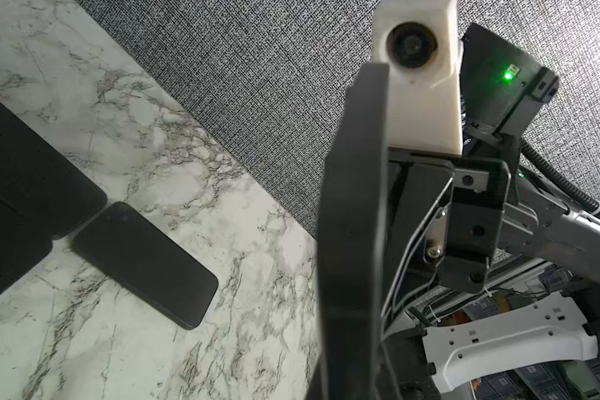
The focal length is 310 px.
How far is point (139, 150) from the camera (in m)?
0.415
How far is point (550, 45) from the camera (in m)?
0.528
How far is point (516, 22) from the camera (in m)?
0.514
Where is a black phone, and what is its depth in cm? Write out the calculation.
Position in the image: (121, 241)
Opposite edges: (129, 290), (168, 237)
Size in pixels = √((168 - 129)² + (290 - 237)²) = 66 px
Physical size ≈ 6.7 cm
Distance from the camera = focal length · physical size / size in pixels = 310 · 6.7 / 66 = 31.5 cm
